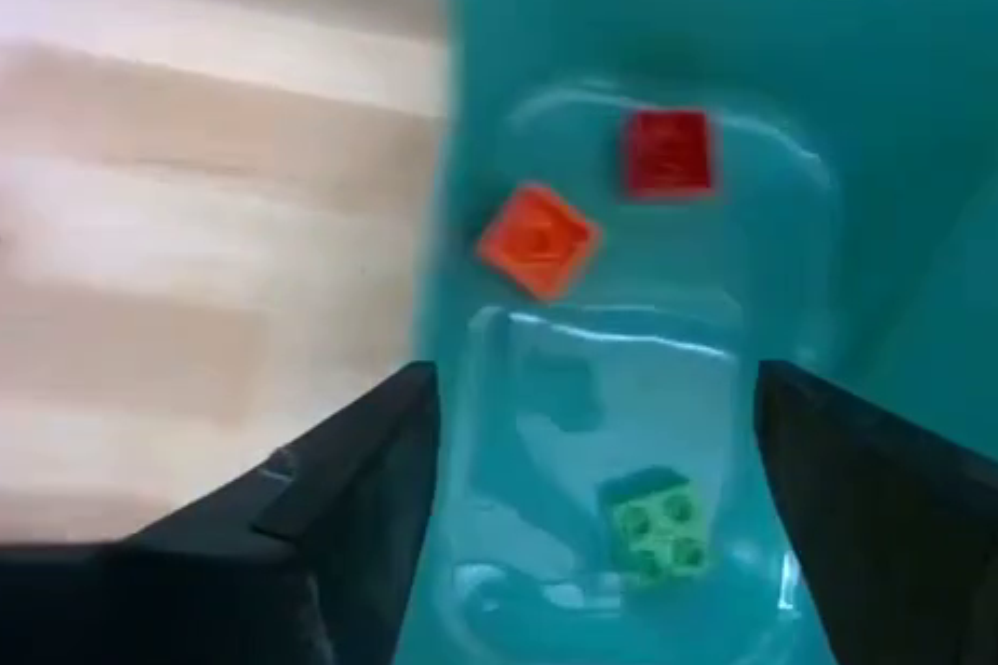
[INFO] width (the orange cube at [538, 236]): 3.8 cm
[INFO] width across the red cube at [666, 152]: 3.4 cm
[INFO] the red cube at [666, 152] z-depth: 27.2 cm
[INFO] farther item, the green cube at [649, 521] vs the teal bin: The green cube
